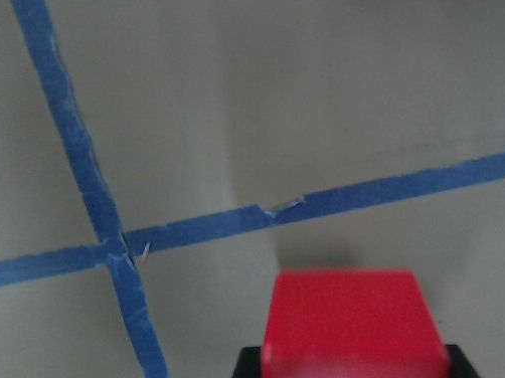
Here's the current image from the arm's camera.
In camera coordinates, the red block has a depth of 5.1 in.
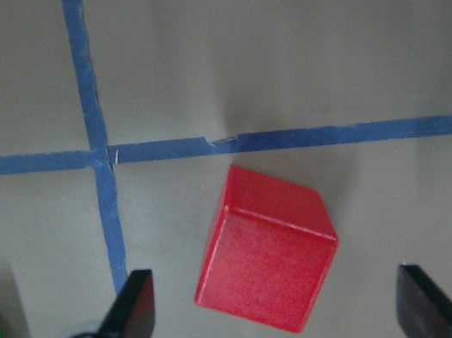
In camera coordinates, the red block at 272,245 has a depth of 6.4 in.
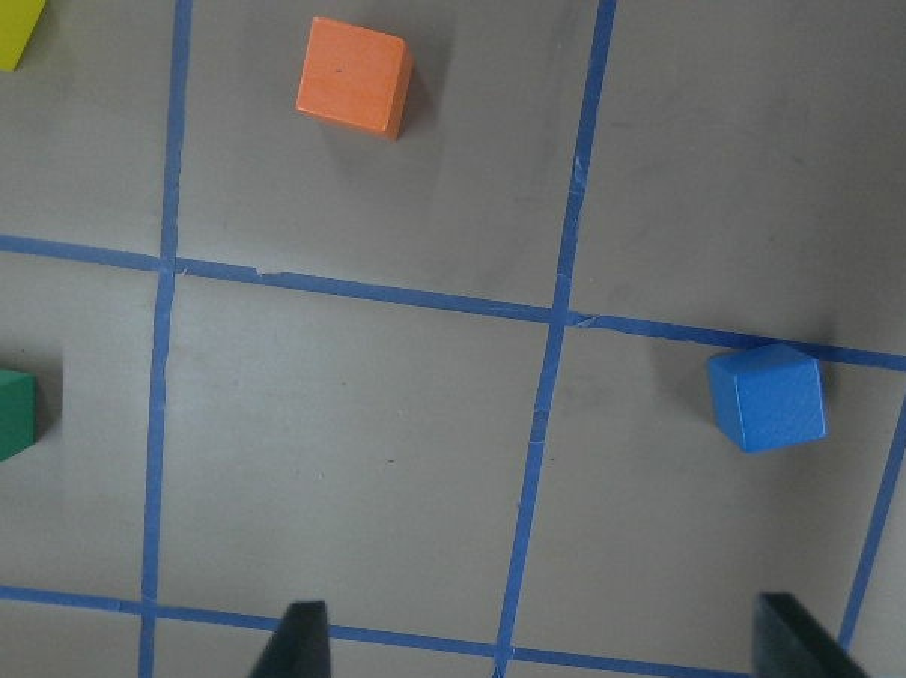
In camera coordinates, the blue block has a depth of 15.8 in.
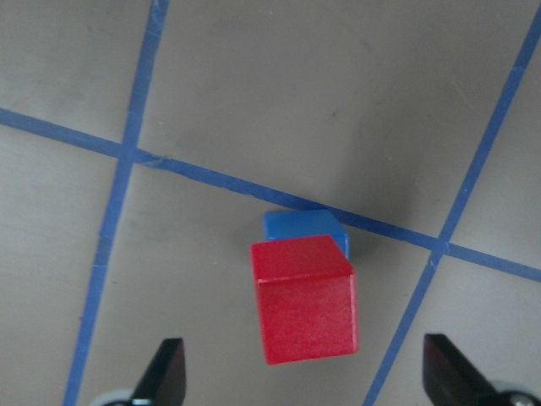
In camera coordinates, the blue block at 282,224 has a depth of 10.1 in.
